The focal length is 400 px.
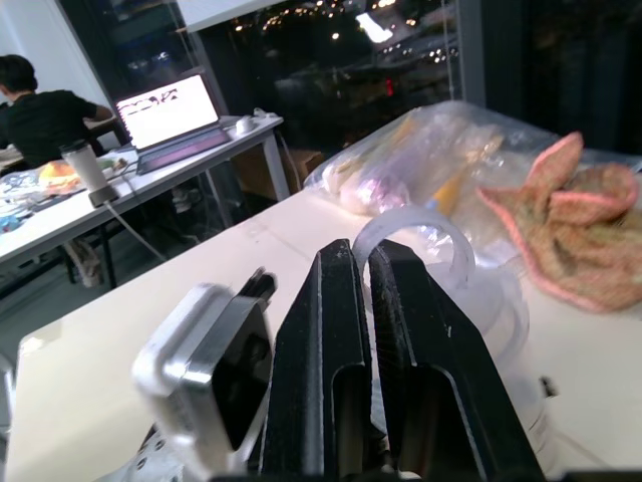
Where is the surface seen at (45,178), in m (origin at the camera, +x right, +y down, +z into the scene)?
(-0.985, -0.219, 1.433)

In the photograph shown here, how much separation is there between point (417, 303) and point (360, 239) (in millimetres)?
28

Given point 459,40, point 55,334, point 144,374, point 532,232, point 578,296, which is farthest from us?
point 459,40

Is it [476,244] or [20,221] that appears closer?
[476,244]

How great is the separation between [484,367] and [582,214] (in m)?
0.43

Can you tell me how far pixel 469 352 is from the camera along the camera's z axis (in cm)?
6.3

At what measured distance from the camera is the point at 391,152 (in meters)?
0.63

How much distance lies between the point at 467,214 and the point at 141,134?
1409mm

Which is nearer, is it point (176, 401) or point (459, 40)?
point (176, 401)

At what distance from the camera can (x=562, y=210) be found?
0.43 m

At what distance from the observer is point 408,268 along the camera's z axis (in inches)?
3.13

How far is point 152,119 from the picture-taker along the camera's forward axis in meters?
1.54

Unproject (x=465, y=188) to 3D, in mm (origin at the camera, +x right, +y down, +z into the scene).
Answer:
(208, -70, 550)

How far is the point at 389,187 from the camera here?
557 mm

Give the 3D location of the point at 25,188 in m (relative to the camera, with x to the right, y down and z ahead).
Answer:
(-1.042, -0.180, 1.410)

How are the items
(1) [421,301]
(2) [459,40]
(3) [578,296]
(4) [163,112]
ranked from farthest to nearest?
(4) [163,112] > (2) [459,40] > (3) [578,296] > (1) [421,301]

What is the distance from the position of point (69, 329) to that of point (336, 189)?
17.94 inches

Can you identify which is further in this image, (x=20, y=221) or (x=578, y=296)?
(x=20, y=221)

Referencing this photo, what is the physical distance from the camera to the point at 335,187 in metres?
0.65

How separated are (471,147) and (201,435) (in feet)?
1.95

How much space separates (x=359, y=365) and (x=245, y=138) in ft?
4.88

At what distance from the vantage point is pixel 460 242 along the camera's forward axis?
0.10 metres

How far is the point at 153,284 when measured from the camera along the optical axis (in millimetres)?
616
